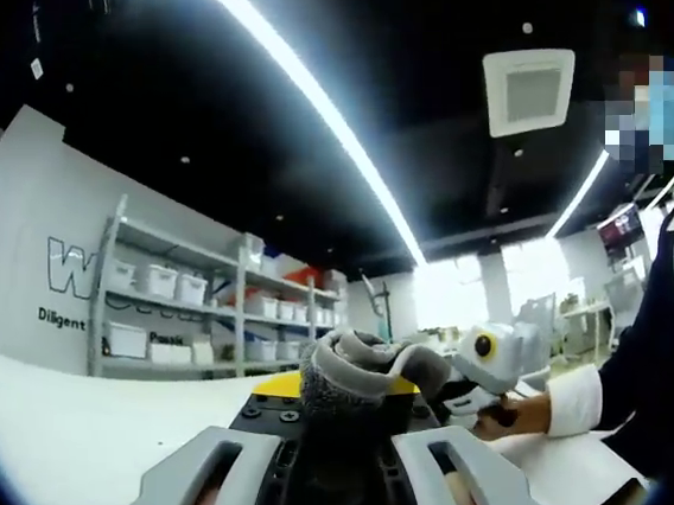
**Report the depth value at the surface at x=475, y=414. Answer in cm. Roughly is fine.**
16

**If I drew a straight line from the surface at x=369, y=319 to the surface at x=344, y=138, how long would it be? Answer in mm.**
4252

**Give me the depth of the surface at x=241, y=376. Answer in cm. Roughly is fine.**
228

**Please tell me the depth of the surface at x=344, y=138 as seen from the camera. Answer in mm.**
2042

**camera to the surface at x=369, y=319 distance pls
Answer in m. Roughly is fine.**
5.43

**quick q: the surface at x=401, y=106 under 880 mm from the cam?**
no

